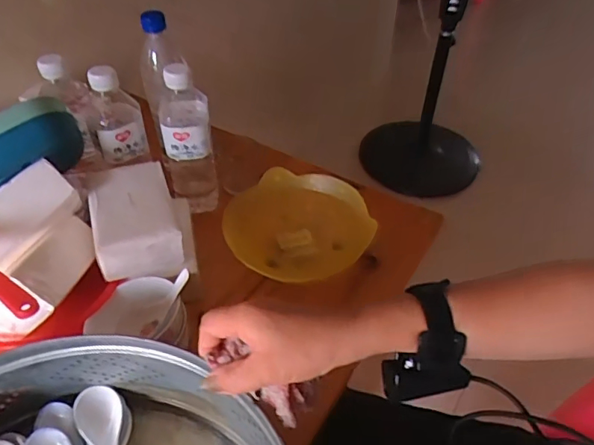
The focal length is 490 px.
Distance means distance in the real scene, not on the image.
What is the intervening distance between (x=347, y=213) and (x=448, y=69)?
3.213 feet

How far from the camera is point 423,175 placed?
5.807 ft

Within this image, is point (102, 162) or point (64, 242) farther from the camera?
point (102, 162)

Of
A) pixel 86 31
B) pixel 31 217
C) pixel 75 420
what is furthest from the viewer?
pixel 86 31

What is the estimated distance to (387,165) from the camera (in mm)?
1704

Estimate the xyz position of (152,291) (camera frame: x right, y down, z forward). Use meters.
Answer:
(-0.158, 0.075, 0.535)

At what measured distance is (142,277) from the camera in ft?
1.769

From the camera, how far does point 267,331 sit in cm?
37.2

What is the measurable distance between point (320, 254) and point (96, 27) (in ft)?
1.893

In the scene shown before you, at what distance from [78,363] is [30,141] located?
0.812ft

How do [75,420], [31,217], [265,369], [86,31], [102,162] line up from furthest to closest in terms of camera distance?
1. [86,31]
2. [102,162]
3. [31,217]
4. [75,420]
5. [265,369]

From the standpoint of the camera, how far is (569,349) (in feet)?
1.305

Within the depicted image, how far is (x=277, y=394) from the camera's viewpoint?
1.259 ft

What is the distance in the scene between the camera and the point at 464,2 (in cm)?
141.1

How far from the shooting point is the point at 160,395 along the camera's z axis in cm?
49.3

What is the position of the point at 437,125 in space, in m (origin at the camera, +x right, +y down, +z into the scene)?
(0.453, -0.314, 1.581)

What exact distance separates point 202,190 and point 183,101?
14.2 centimetres

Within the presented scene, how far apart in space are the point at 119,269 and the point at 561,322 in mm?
425

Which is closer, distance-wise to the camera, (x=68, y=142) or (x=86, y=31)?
(x=68, y=142)

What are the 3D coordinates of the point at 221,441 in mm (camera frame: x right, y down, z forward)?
(-74, 214, 479)

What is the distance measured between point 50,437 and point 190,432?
0.126 meters

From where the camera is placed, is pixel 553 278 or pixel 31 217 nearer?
pixel 553 278

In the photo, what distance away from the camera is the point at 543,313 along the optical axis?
387 mm
